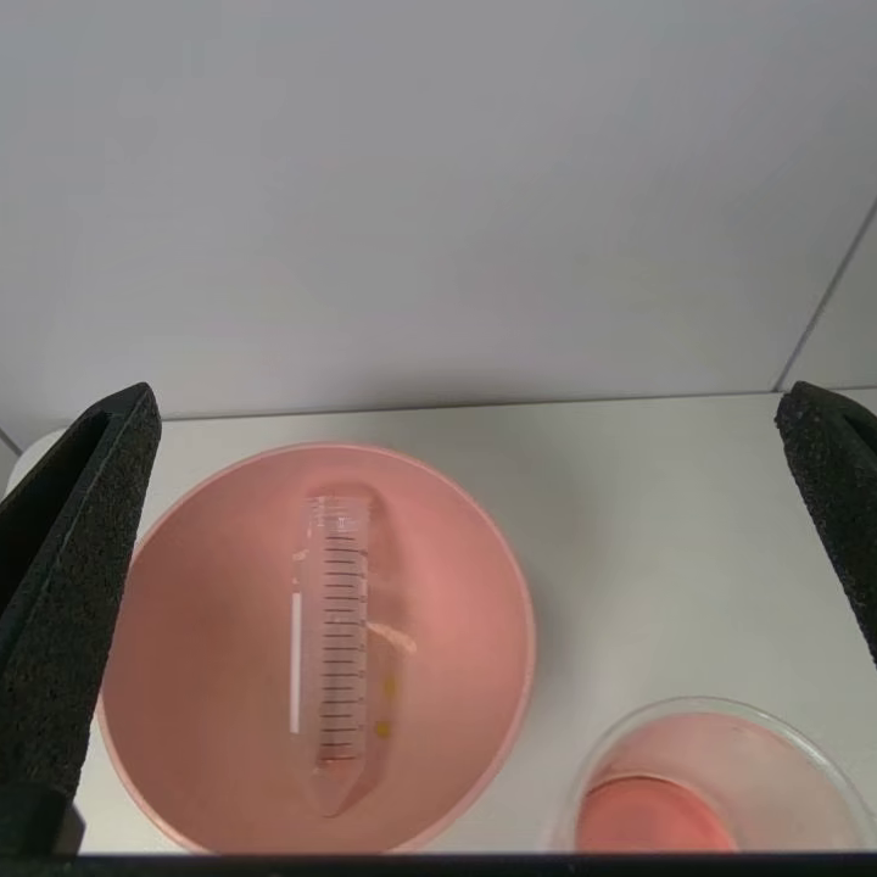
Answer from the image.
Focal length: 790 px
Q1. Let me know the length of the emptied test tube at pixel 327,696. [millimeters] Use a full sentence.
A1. From one end to the other, the emptied test tube at pixel 327,696 is roughly 121 millimeters.

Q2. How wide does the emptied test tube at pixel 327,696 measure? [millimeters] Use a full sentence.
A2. The span of the emptied test tube at pixel 327,696 from edge to edge is 28 millimeters.

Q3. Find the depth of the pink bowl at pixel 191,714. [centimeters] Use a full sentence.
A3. Measured from the camera, the pink bowl at pixel 191,714 is 30.0 centimeters away.

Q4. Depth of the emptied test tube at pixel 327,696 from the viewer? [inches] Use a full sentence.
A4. From where the picture was taken, the emptied test tube at pixel 327,696 is about 11.5 inches away.

